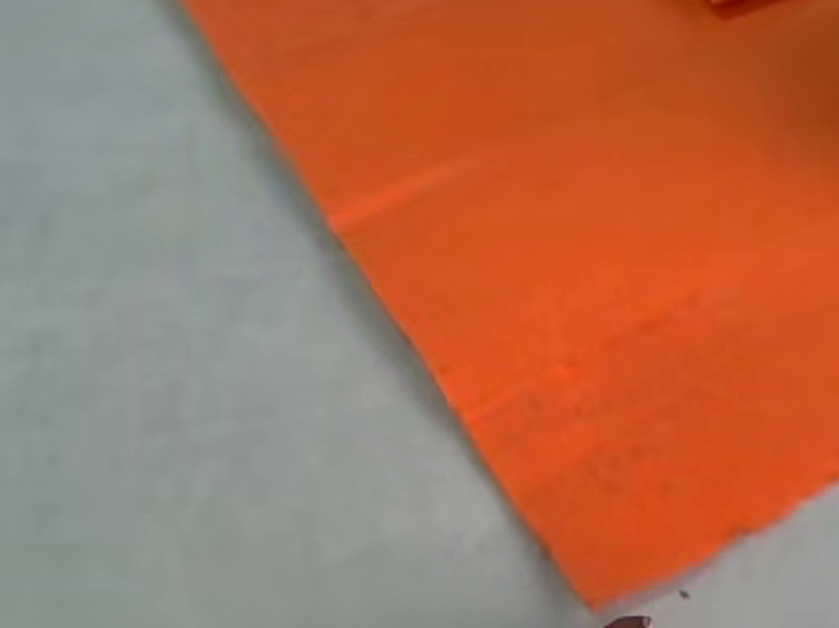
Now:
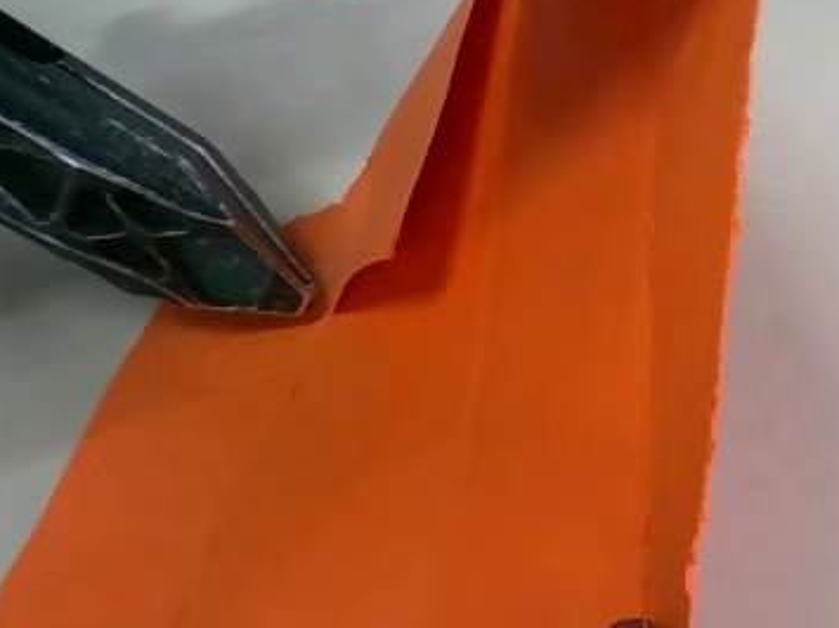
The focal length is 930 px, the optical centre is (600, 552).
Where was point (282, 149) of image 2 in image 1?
out of view
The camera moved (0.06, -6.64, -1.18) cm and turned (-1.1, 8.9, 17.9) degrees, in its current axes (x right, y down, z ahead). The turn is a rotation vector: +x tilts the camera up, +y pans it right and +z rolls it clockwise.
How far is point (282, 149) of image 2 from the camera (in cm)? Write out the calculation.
Match in image 1: out of view, so can't triangulate
Depth by eye ≈ 19.4 cm
